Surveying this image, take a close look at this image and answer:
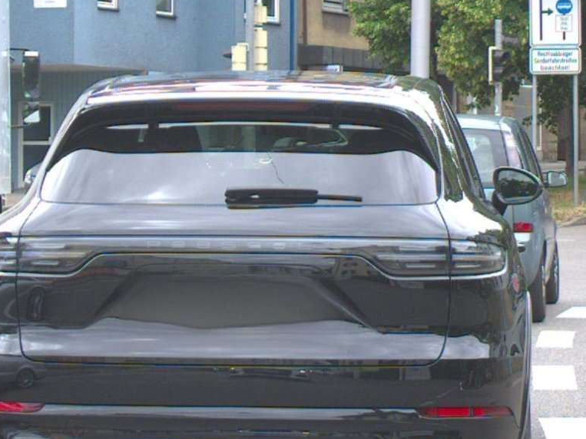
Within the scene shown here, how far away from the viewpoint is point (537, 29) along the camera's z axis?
46.2 m

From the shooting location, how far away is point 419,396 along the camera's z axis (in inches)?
321

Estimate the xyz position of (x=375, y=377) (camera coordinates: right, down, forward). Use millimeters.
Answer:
(251, 480, 8088)

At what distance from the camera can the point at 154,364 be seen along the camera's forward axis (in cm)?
835

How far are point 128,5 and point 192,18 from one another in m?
2.52

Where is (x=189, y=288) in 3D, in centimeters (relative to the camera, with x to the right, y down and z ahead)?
(-32, 21, 817)

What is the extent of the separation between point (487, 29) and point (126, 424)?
38734 millimetres

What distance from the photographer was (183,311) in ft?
26.7

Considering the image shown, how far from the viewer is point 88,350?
27.0 feet

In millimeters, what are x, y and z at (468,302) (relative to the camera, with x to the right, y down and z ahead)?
(537, 251, 8124)

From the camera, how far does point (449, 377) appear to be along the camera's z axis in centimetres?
816

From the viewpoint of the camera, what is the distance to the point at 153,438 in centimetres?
828

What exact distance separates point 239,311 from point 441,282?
647 millimetres

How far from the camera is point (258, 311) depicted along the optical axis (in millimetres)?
8135

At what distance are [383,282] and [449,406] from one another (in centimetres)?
43

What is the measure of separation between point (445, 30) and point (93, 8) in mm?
14846

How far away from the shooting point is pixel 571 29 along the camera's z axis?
151 ft

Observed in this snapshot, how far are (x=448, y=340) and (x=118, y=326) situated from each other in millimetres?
1057
